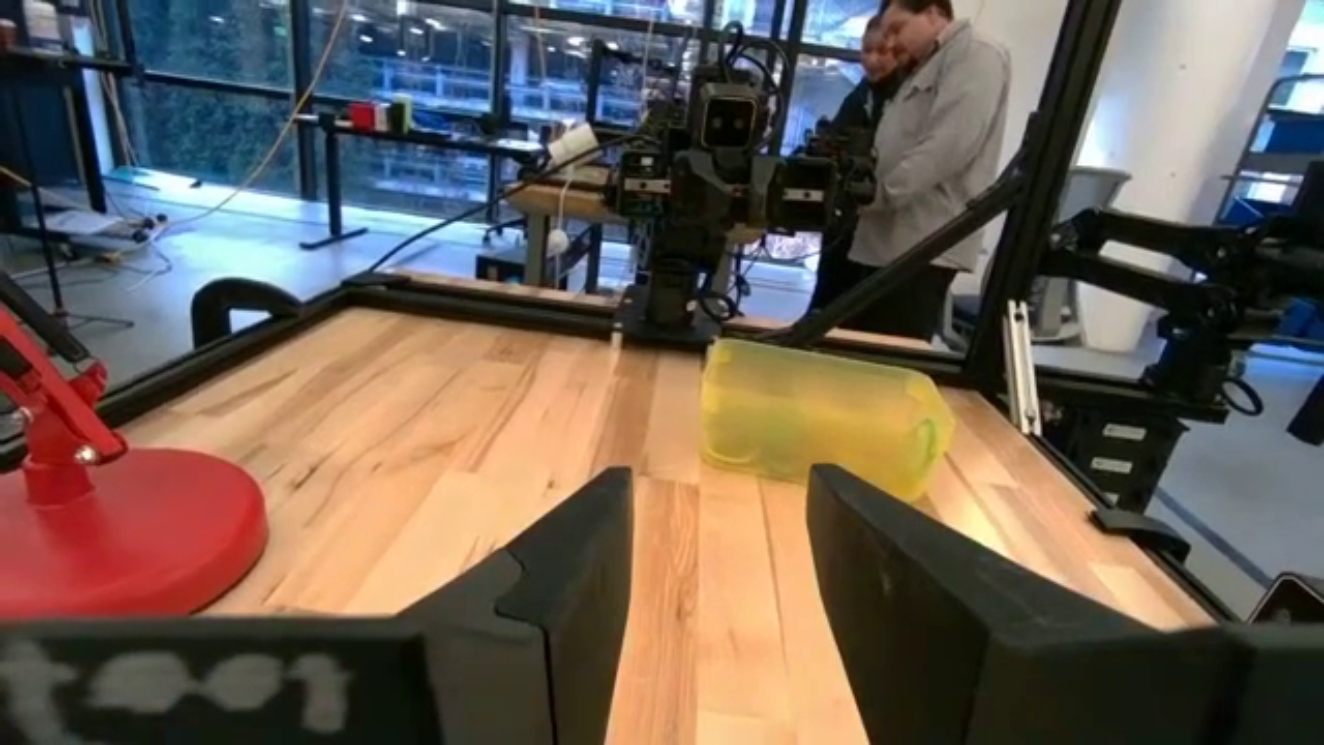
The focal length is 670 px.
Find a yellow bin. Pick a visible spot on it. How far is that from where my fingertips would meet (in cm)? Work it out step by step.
Where the fingertips would meet: pixel (728, 497), depth ≈ 11.0 cm
Yellow bin: pixel (766, 441), depth ≈ 50.3 cm
Forward = object depth - fingertip depth = 50.3 - 11.0 = 39.3 cm
Right of the fingertips ≈ 6.5 cm
Down from the fingertips ≈ 2.7 cm
Straight-line distance = √(forward² + right² + down²) = √(39.3² + 6.5² + 2.7²) = 39.9 cm
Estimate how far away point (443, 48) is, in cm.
415.5
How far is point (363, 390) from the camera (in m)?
0.559
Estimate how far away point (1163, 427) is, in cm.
77.3
